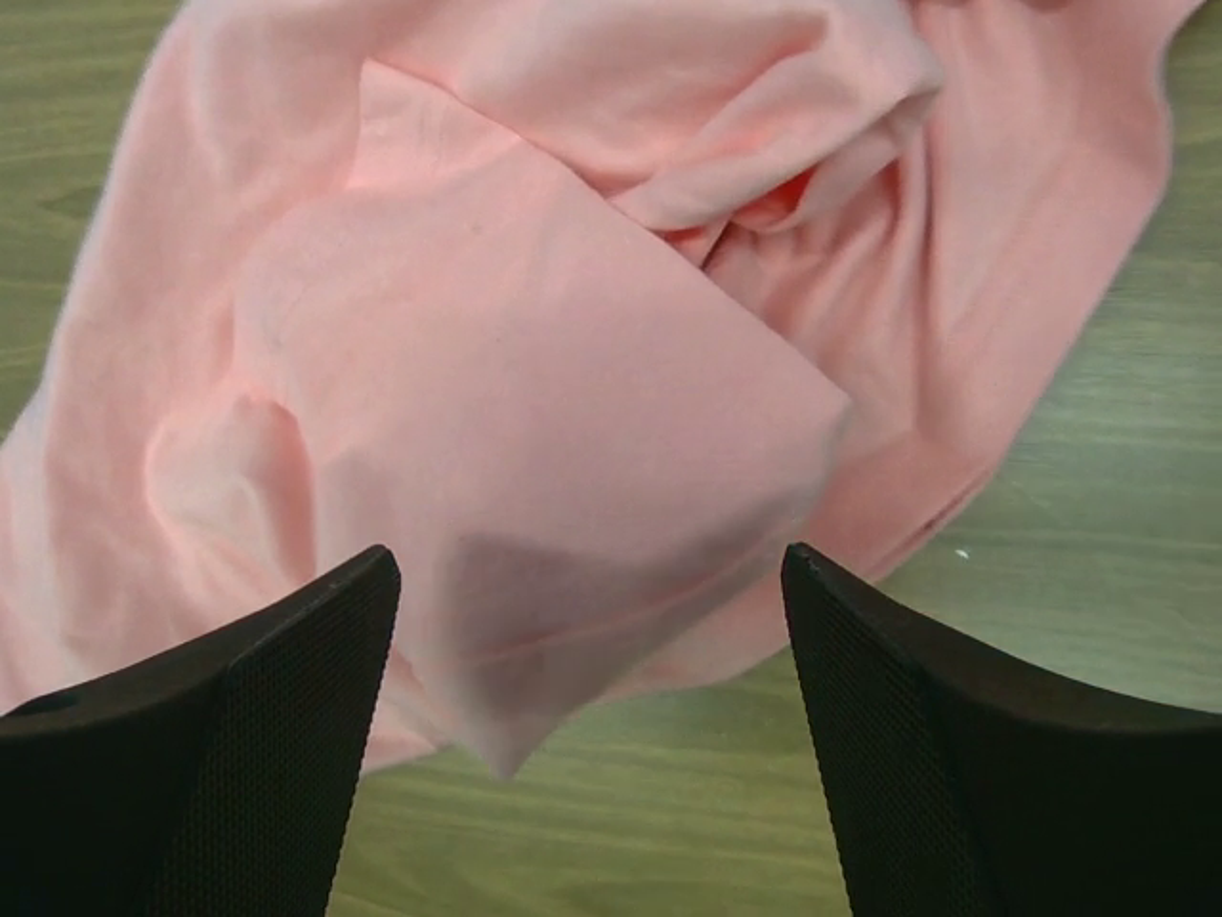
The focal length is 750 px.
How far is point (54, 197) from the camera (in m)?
0.268
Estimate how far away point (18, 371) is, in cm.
27.9
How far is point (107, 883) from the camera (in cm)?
6.8
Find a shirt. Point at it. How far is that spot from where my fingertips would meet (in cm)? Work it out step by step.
Where the fingertips would meet: at (585, 562), depth ≈ 14.9 cm
Shirt: at (556, 402), depth ≈ 18.0 cm
Forward = object depth - fingertip depth = 18.0 - 14.9 = 3.1 cm
Right of the fingertips ≈ -0.8 cm
Down from the fingertips ≈ -3.4 cm
Straight-line distance = sqrt(forward^2 + right^2 + down^2) = sqrt(3.1^2 + (-0.8)^2 + (-3.4)^2) = 4.7 cm
